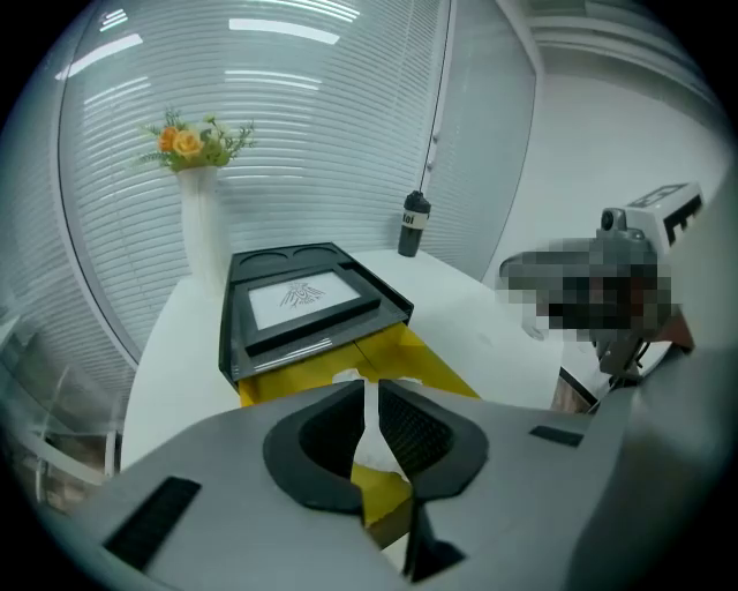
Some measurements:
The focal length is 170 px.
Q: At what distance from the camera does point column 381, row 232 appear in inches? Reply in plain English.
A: The estimated depth of point column 381, row 232 from the camera is 24 in.
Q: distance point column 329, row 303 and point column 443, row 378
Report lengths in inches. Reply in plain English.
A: The vector from point column 329, row 303 to point column 443, row 378 has a length of 6 in.
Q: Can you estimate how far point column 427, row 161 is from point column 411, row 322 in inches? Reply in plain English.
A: The segment joining point column 411, row 322 and point column 427, row 161 has a length of 23 in.
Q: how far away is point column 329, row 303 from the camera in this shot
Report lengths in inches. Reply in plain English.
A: Point column 329, row 303 appears at a camera distance of 8 in.
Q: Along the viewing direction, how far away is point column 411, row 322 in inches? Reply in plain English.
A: Relative to the camera, point column 411, row 322 sits at a depth of 12 in.
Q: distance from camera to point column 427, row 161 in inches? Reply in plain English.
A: Looking through the camera, point column 427, row 161 is about 20 in away.
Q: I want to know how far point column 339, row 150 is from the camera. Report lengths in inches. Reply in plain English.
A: Point column 339, row 150 sits 15 in from the camera.
